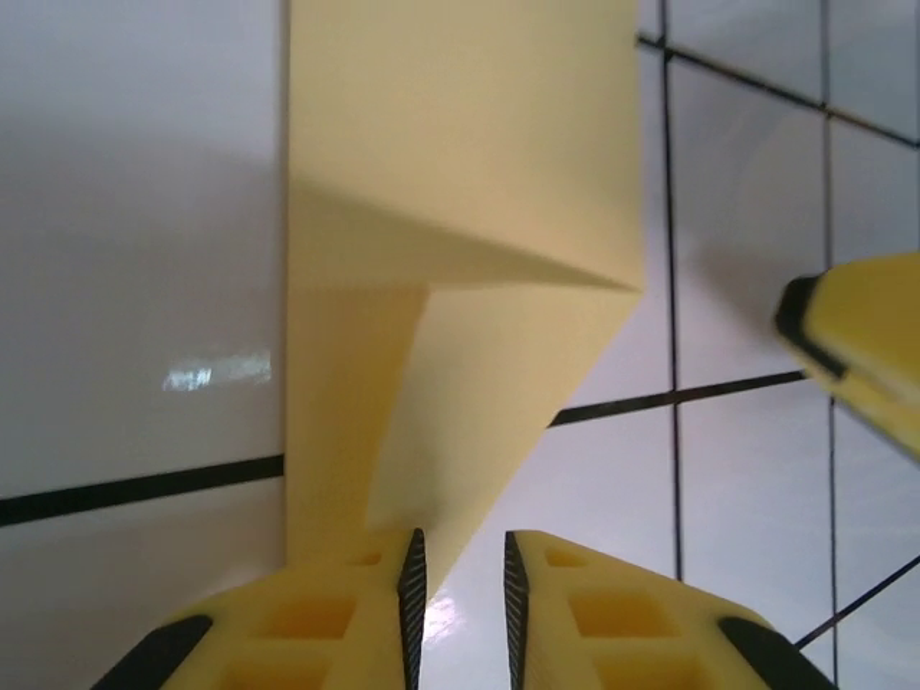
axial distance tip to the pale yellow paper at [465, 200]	0.056 m
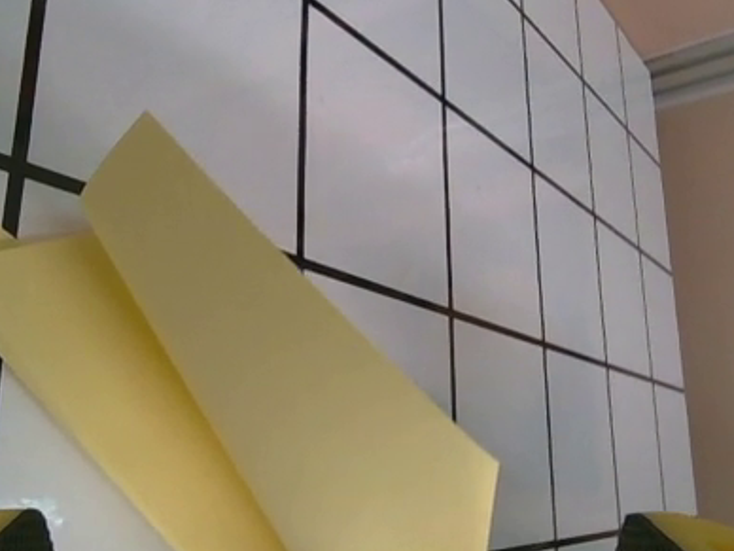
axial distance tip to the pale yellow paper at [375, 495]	0.048 m
